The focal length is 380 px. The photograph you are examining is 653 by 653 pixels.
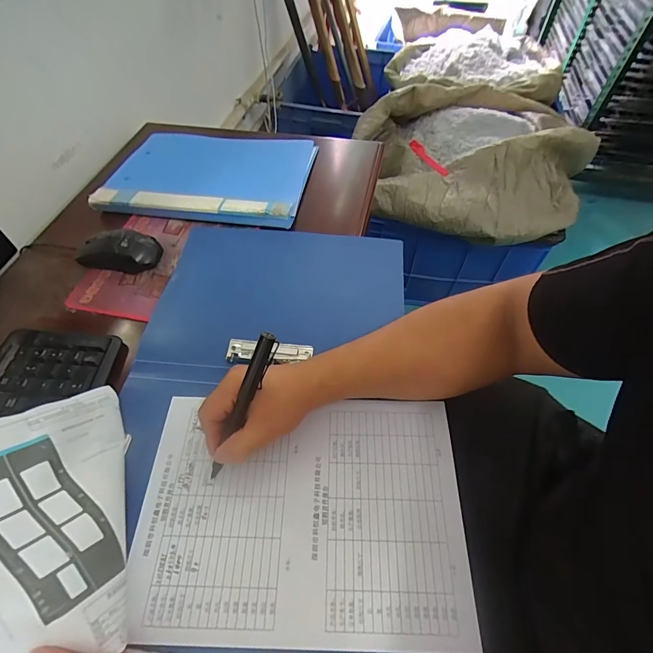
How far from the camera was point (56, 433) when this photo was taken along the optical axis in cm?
34.7

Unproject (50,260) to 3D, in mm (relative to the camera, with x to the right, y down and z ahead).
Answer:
(-394, -95, 549)

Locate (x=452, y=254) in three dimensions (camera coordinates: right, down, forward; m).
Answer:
(0.348, -0.198, 1.066)

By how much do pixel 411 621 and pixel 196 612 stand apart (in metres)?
0.175

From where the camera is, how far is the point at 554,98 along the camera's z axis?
4.013 feet

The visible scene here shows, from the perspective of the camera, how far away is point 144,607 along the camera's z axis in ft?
1.035

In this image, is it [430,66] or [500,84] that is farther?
[430,66]

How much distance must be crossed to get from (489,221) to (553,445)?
0.609m

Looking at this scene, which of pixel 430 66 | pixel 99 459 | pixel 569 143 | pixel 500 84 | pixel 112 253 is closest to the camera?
pixel 99 459

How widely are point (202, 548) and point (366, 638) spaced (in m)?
0.154

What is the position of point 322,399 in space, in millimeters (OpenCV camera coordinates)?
(-4, 69, 368)

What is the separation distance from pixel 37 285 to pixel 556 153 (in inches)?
45.15

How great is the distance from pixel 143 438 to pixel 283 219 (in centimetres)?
34.1

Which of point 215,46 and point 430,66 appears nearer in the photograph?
point 215,46

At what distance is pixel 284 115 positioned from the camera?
1297 millimetres

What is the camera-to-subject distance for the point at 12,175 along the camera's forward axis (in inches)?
24.93

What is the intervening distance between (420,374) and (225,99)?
115.0cm

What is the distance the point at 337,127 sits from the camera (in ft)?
4.229

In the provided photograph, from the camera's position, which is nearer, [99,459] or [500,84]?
[99,459]

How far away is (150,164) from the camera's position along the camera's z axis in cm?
71.2

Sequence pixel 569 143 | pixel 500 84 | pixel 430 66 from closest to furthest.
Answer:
pixel 569 143
pixel 500 84
pixel 430 66

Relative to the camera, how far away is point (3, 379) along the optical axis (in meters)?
0.413

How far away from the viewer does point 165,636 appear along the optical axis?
305 mm
